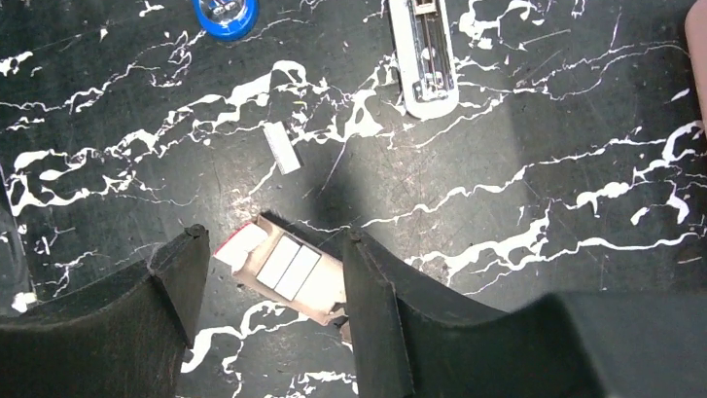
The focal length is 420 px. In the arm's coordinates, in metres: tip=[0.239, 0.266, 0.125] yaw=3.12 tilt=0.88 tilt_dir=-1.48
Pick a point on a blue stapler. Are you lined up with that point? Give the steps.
Blue stapler: pixel (224, 0)
Going straight down, the gripper lands at: (303, 212)
Error right in the image: about -0.043 m
Error up in the image: about 0.122 m
Image right, in the arm's axes = (cos(yaw), sin(yaw)) = (cos(3.12), sin(3.12)) = (-1.000, 0.022)
Image up, in the arm's axes = (-sin(yaw), cos(yaw)) = (-0.022, -1.000)
Move = error right * image right + error up * image up = -0.043 * (-1.000, 0.022) + 0.122 * (-0.022, -1.000) = (0.040, -0.123) m
New position = tip + move = (0.239, 0.266) + (0.040, -0.123) = (0.279, 0.143) m
Length of the move = sqrt(0.040^2 + (-0.123)^2) = 0.129 m
Lined up (within 0.02 m)? 0.129 >= 0.02, so no
